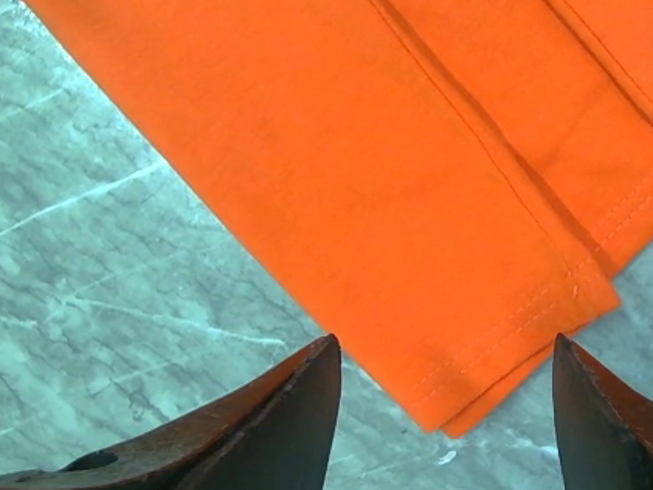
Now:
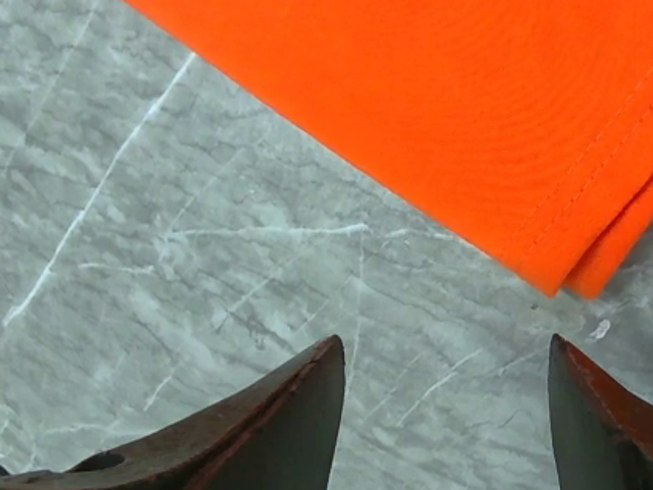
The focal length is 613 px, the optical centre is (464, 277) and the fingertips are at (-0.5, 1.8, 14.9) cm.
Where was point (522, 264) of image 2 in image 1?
[413, 404]
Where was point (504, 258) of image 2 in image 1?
[399, 395]
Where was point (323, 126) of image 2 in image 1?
[273, 258]
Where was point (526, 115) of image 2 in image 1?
[442, 306]
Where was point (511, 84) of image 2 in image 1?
[436, 282]
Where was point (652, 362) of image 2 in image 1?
[477, 484]
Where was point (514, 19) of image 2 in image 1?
[448, 242]
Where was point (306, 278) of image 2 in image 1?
[209, 370]
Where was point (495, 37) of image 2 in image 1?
[432, 248]
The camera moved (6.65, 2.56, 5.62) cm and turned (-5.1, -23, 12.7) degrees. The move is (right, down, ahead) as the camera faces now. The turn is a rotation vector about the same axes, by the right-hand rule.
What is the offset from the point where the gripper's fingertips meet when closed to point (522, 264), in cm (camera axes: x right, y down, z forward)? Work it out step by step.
Match in image 1: (413, 404)
Lens distortion: small
With the camera's turn undone = (413, 404) rotated by (5.1, 23, -12.7) degrees = (688, 333)
Shift in x = 688 - 522 = 166 px
Pixels from centre = 688 - 464 = 224 px
Depth = (focal length · move right - pixels from centre · move ahead) / shift = (613 · 6.65 - 224 · 5.62) / 166 = (4076.45 - 1258.88) / 166 = 2817.57 / 166 = 17.0 cm
Right of the camera = (x - centre x) · depth / focal length = (522 - 464) · 17.0 / 613 = 1.6 cm
Down from the camera = (y - centre y) · depth / focal length = (264 - 277) · 17.0 / 613 = -0.4 cm
Offset = (right, down, depth) - fingertips = (1.6, -0.4, 17.0) - (-0.5, 1.8, 14.9) = (2.1, -2.2, 2.1) cm
Between the fingers? no
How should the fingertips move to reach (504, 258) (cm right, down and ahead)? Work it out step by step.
Match in image 1: (399, 395)
Lens distortion: small
With the camera's turn undone = (399, 395) rotated by (5.1, 23, -12.7) degrees = (671, 327)
Shift in x = 671 - 504 = 167 px
Pixels from centre = 671 - 464 = 207 px
Depth = (focal length · move right - pixels from centre · move ahead) / shift = (613 · 6.65 - 207 · 5.62) / 167 = (4076.45 - 1163.34) / 167 = 2913.11 / 167 = 17.4 cm
Right of the camera = (x - centre x) · depth / focal length = (504 - 464) · 17.4 / 613 = 1.1 cm
Down from the camera = (y - centre y) · depth / focal length = (258 - 277) · 17.4 / 613 = -0.5 cm
Offset = (right, down, depth) - fingertips = (1.1, -0.5, 17.4) - (-0.5, 1.8, 14.9) = (1.6, -2.3, 2.5) cm
Between the fingers? no
